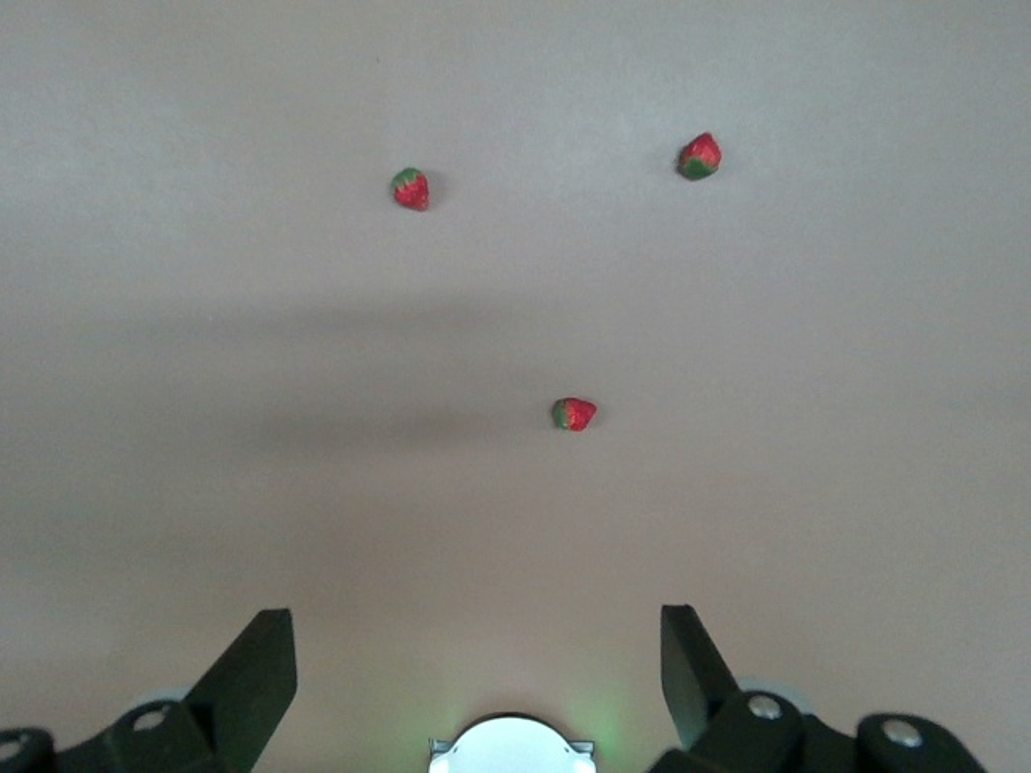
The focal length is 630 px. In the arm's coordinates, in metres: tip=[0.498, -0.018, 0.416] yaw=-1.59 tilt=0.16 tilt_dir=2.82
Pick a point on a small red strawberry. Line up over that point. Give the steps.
Small red strawberry: at (409, 184)
Spot straight below the gripper: (525, 327)
Gap right in the picture ≈ -0.095 m
Gap up in the picture ≈ 0.127 m
Picture right, in the arm's axes = (cos(yaw), sin(yaw)) = (cos(-1.59), sin(-1.59)) = (-0.019, -1.000)
Picture up, in the arm's axes = (-sin(yaw), cos(yaw)) = (1.000, -0.019)
Move = gap right * picture right + gap up * picture up = -0.095 * (-0.019, -1.000) + 0.127 * (1.000, -0.019) = (0.129, 0.093) m
Goal = tip + move = (0.498, -0.018) + (0.129, 0.093) = (0.627, 0.075) m
Distance to move = sqrt(0.129^2 + 0.093^2) = 0.159 m
Already lined up (within 0.02 m)? 0.159 >= 0.02, so no
